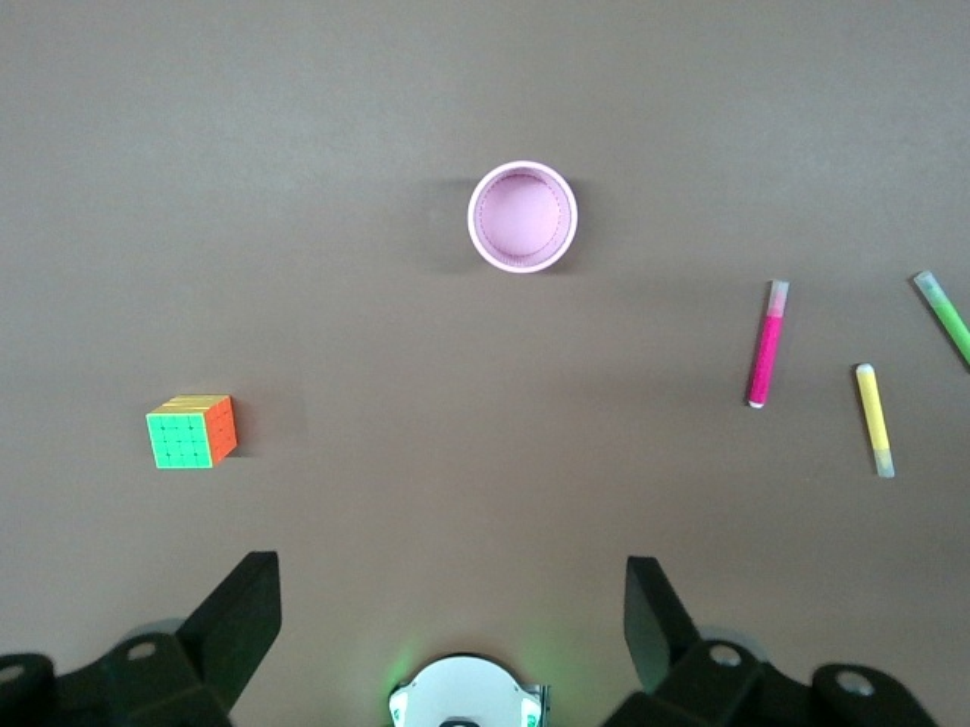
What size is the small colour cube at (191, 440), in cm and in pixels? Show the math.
True span ~ 7.6 cm
Edge pixels: (190, 395), (192, 466)
Span in pixels = sqrt((192 - 190)**2 + (466 - 395)**2) = 71 px
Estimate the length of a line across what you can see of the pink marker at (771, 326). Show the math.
True span ~ 13.2 cm
Edge pixels: (755, 408), (781, 280)
Span in pixels = sqrt((781 - 755)**2 + (408 - 280)**2) = 131 px
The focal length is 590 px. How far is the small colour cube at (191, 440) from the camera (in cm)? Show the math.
Distance from the camera = focal length * true span / span in pixels = 590 * 7.6 / 71 = 63.2 cm
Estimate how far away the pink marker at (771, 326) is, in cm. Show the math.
Distance from the camera = focal length * true span / span in pixels = 590 * 13.2 / 131 = 59.5 cm
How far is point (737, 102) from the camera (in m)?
0.540
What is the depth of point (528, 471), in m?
0.643
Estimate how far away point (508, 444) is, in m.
0.636
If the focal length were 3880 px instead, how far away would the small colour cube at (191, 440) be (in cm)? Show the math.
Distance from the camera = focal length * true span / span in pixels = 3880 * 7.6 / 71 = 415.3 cm
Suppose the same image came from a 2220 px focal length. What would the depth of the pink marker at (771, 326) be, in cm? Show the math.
Distance from the camera = focal length * true span / span in pixels = 2220 * 13.2 / 131 = 223.7 cm
